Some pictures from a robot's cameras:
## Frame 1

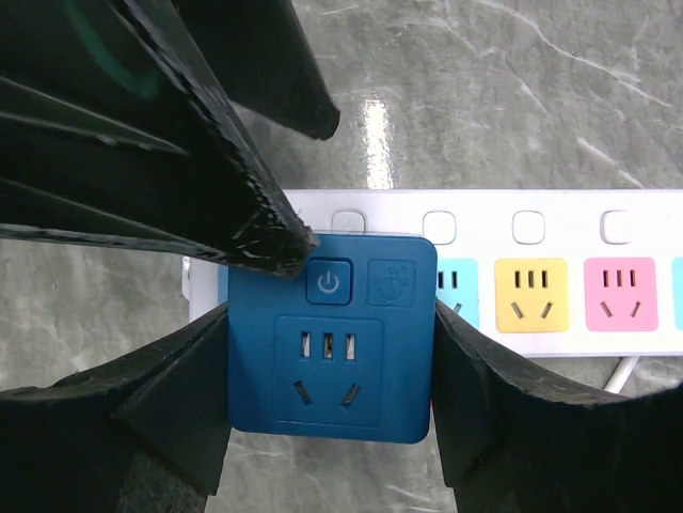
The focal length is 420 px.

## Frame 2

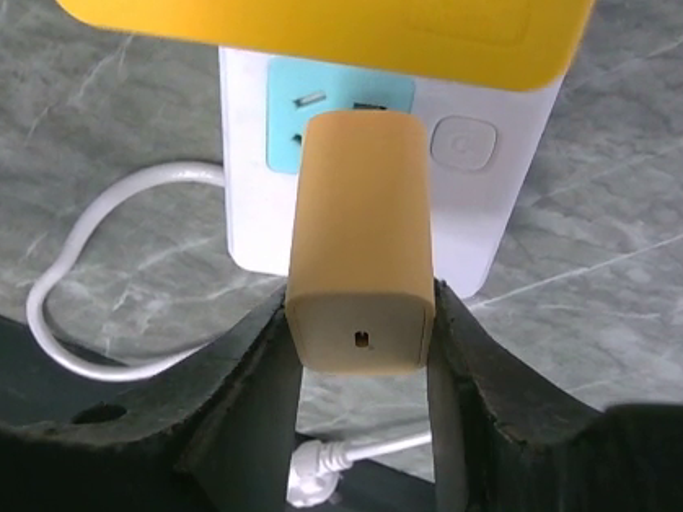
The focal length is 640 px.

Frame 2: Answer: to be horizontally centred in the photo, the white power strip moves left.
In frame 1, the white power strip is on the right.
